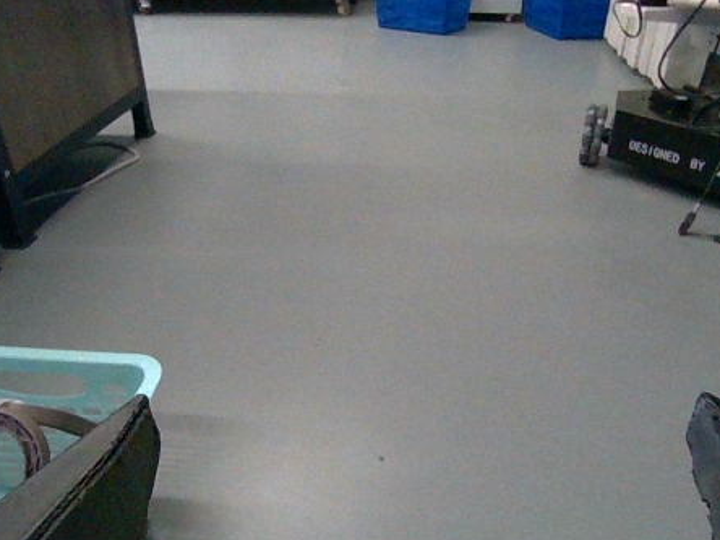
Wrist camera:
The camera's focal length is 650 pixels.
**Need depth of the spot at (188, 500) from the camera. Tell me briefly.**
0.740 metres.

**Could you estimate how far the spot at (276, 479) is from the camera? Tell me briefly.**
Looks like 0.772 metres.

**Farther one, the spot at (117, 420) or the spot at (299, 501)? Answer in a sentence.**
The spot at (299, 501) is the farther one.

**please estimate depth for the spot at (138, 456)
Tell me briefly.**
0.092 metres, roughly.

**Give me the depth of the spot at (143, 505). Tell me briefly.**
0.107 metres.

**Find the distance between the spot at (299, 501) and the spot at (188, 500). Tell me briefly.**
Around 0.127 metres.

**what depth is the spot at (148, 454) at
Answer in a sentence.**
It's roughly 0.097 metres from the lens.

